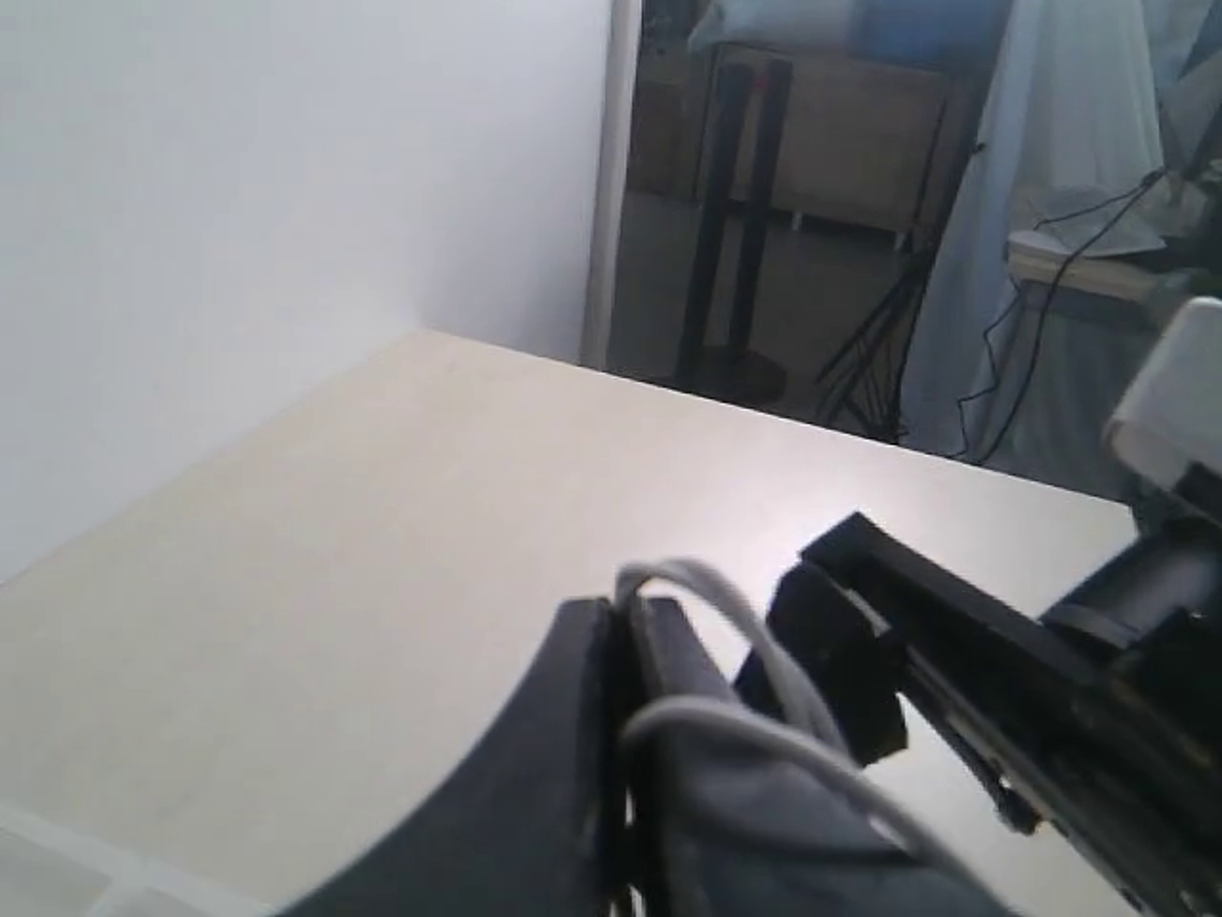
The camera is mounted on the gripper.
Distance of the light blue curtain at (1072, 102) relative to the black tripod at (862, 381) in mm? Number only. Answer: 876
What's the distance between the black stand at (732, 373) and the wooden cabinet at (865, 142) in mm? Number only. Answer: 1442
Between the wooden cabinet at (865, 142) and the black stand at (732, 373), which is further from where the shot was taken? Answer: wooden cabinet
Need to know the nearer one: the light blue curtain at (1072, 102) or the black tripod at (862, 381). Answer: light blue curtain
